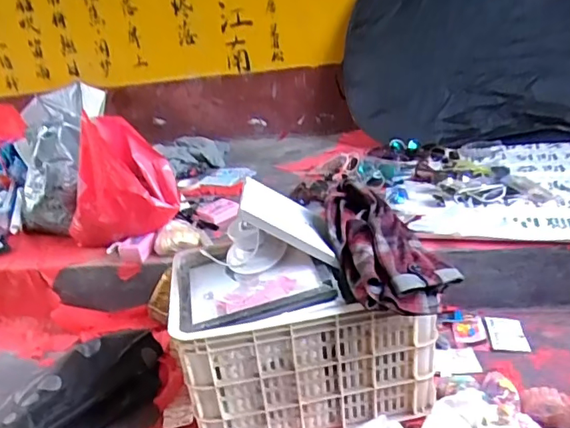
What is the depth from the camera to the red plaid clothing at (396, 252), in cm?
99.0
